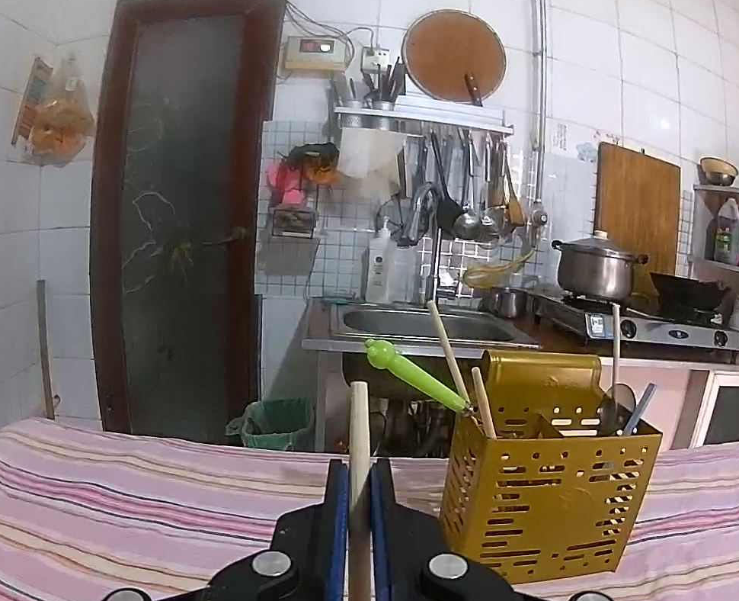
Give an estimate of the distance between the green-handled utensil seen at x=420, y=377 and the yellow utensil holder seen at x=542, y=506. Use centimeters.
12.8 centimeters
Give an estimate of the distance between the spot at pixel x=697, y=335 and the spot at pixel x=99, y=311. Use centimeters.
203.9 centimeters
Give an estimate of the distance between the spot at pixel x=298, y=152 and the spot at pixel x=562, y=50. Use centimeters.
109.1 centimeters
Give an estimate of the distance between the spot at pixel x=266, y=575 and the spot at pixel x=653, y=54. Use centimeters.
224.6 centimeters
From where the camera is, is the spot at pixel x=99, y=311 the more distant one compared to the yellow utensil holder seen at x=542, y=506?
Yes
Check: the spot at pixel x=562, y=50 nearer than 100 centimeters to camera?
No
